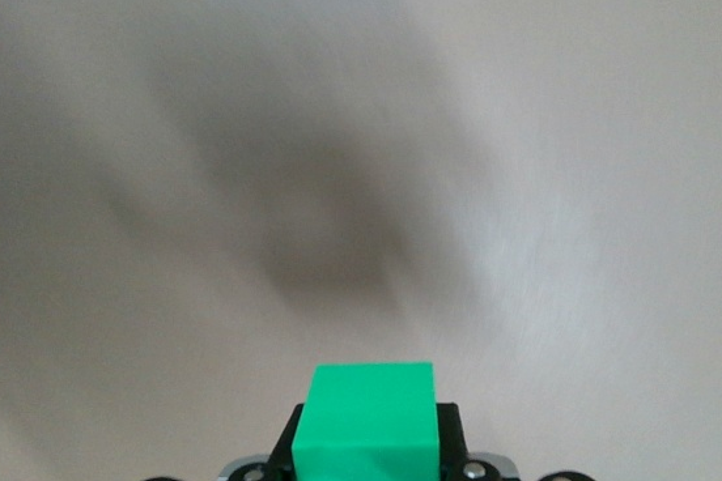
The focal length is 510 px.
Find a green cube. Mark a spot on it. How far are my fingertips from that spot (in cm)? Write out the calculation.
Where the fingertips would meet: pixel (376, 429), depth ≈ 16.4 cm
Green cube: pixel (364, 448), depth ≈ 11.8 cm
Ahead = object depth − fingertip depth = 11.8 − 16.4 = -4.6 cm
Right of the fingertips ≈ 0.0 cm
Down from the fingertips ≈ -1.2 cm
Distance = √(ahead² + right² + down²) = √((-4.6)² + 0.0² + (-1.2)²) = 4.8 cm
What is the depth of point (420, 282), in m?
0.221
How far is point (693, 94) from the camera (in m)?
0.203
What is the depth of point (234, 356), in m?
0.230
